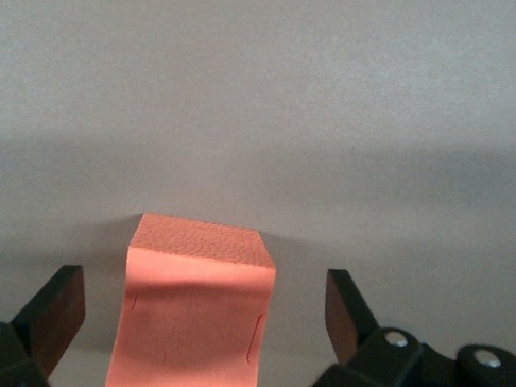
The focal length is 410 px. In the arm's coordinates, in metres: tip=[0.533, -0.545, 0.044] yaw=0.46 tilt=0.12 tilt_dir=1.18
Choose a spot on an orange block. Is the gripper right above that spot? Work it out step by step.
Orange block: at (196, 254)
Spot straight below the gripper: (205, 292)
Error right in the picture ~ -0.003 m
Error up in the picture ~ 0.018 m
Picture right, in the arm's axes = (cos(yaw), sin(yaw)) = (cos(0.46), sin(0.46)) = (0.896, 0.444)
Picture up, in the arm's axes = (-sin(yaw), cos(yaw)) = (-0.444, 0.896)
Move = error right * picture right + error up * picture up = -0.003 * (0.896, 0.444) + 0.018 * (-0.444, 0.896) = (-0.011, 0.015) m
Target = tip + move = (0.533, -0.545) + (-0.011, 0.015) = (0.522, -0.530) m
Distance to move = sqrt((-0.011)**2 + 0.015**2) = 0.019 m
Lined up (within 0.02 m)? 0.019 < 0.02, so yes
